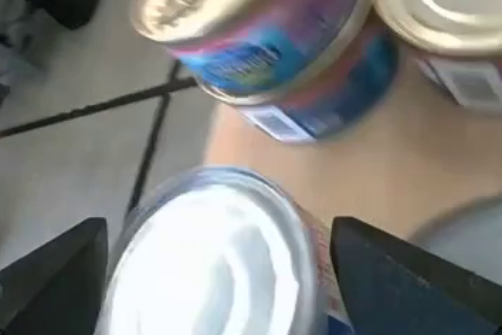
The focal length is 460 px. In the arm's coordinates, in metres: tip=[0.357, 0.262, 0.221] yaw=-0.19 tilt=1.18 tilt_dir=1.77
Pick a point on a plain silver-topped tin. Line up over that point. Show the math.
Plain silver-topped tin: at (214, 277)
Spot straight below the gripper: (268, 264)
Gap right in the picture: about -0.016 m
Gap up in the picture: about 0.000 m
Picture right, in the arm's axes = (cos(yaw), sin(yaw)) = (cos(-0.19), sin(-0.19)) = (0.982, -0.189)
Picture up, in the arm's axes = (-sin(yaw), cos(yaw)) = (0.189, 0.982)
Move = gap right * picture right + gap up * picture up = -0.016 * (0.982, -0.189) + 0.000 * (0.189, 0.982) = (-0.016, 0.003) m
Goal = tip + move = (0.357, 0.262) + (-0.016, 0.003) = (0.341, 0.265) m
Length of the move = sqrt((-0.016)^2 + 0.003^2) = 0.016 m
Lined up before moving (within 0.02 m)? 0.016 < 0.02, so yes
